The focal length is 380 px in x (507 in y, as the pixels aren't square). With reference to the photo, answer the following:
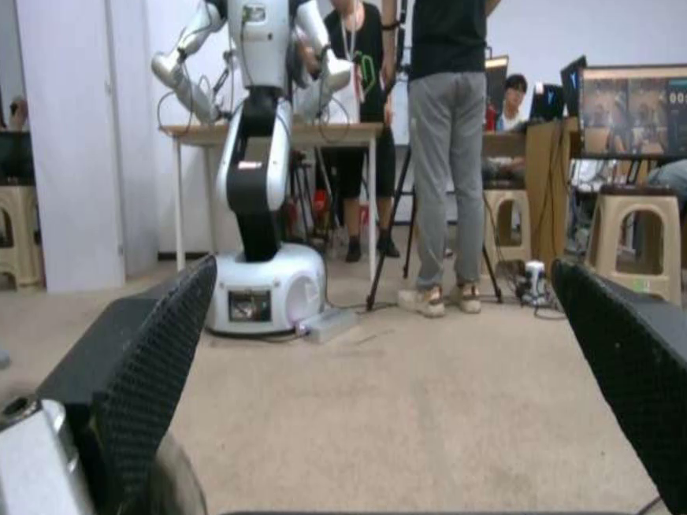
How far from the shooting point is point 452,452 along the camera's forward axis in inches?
33.44

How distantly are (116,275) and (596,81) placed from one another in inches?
92.89

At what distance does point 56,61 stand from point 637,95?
8.551 feet

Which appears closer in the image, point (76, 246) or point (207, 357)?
point (207, 357)

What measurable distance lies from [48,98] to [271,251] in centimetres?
128.3

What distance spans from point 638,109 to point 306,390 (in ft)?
5.314

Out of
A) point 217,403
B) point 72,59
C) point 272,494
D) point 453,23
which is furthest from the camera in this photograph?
point 72,59

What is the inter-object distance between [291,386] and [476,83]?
3.346 feet

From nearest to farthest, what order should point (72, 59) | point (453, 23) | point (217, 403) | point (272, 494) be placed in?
point (272, 494), point (217, 403), point (453, 23), point (72, 59)

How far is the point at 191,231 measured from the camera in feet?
7.911

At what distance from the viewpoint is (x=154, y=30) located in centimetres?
229.4

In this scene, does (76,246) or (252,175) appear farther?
(76,246)

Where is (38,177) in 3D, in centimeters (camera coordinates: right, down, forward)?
(-146.0, -28.8, 186.9)

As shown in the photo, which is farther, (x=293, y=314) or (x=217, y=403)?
(x=293, y=314)

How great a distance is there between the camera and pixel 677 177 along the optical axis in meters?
1.655

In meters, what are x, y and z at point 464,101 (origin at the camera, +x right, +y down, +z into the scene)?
(0.443, -0.429, 1.398)

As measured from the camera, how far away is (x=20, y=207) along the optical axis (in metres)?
1.908

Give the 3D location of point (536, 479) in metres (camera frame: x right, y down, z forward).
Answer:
(0.393, 0.339, 0.774)

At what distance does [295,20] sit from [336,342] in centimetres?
97.4

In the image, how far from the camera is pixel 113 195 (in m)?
1.952

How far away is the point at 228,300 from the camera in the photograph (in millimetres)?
1384

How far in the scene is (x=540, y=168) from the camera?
1902 millimetres

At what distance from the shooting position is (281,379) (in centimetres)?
114.1
